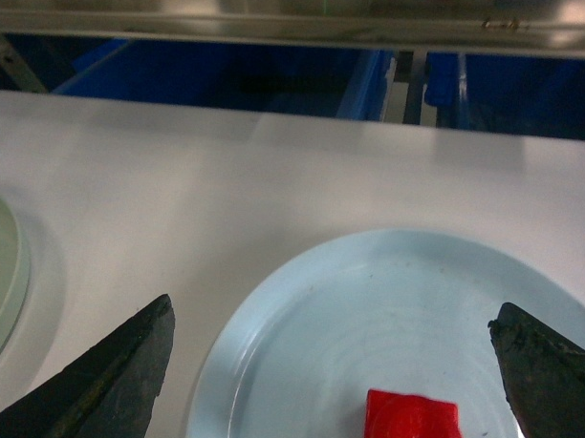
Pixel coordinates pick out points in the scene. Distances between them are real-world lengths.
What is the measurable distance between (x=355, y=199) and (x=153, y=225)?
127 millimetres

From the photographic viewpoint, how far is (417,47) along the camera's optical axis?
0.19 metres

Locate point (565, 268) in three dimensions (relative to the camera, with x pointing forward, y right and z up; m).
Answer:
(0.192, 0.140, -0.026)

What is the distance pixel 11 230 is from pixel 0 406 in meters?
0.11

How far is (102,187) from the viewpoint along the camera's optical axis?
26.8cm

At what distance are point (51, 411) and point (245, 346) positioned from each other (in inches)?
4.87

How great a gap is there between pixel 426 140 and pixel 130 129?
0.730 feet

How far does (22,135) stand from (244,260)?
234mm

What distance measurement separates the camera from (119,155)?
0.935 feet

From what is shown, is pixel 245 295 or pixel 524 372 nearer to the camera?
pixel 524 372

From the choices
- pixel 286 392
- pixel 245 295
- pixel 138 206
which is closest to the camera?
pixel 286 392

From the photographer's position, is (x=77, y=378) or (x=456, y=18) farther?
(x=456, y=18)

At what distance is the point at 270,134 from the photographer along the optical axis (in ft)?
0.91

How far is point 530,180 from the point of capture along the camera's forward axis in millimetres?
227

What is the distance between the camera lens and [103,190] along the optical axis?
10.46 inches

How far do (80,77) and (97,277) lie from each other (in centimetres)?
36.8

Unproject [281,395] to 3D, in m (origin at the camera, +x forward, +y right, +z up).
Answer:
(0.171, -0.005, -0.080)

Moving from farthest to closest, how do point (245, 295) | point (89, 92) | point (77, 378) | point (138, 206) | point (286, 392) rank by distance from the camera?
point (89, 92), point (138, 206), point (245, 295), point (286, 392), point (77, 378)

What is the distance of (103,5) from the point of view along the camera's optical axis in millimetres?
229

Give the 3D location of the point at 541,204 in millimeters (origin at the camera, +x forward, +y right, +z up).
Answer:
(216, 143, 8)

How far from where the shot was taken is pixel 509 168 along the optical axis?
0.767 ft

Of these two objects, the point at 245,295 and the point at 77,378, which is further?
the point at 245,295

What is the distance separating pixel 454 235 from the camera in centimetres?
18.9
